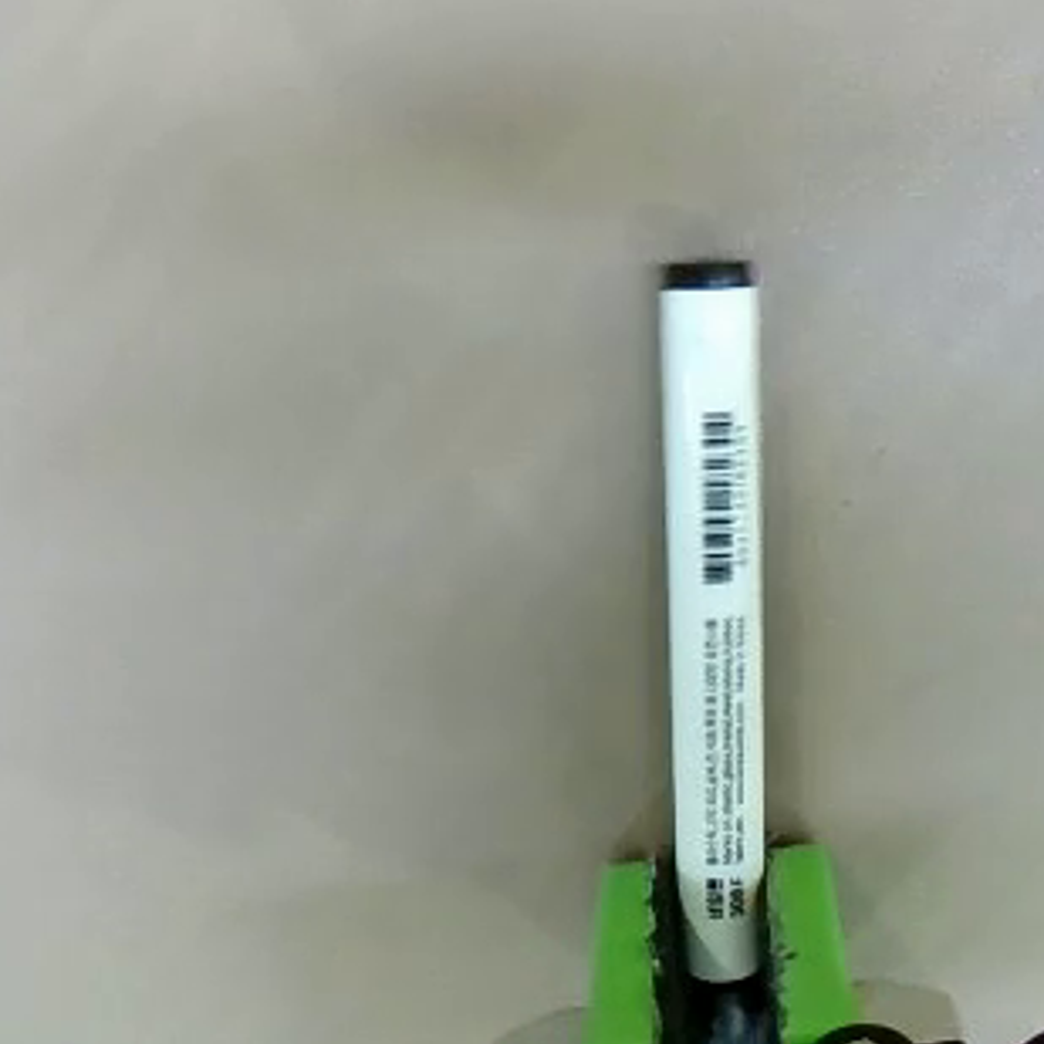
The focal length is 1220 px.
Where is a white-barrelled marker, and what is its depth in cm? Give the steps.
Location: (707, 299)
Endpoints: (708, 264), (721, 980)
Span in pixels = sqrt((721 - 708)^2 + (980 - 264)^2) = 716 px
Physical span: about 8.3 cm
Depth = focal length * physical span / span in pixels = 1220 * 8.3 / 716 = 14.1 cm
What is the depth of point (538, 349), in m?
0.137
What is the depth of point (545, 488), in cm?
14.2
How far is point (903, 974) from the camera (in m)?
0.161
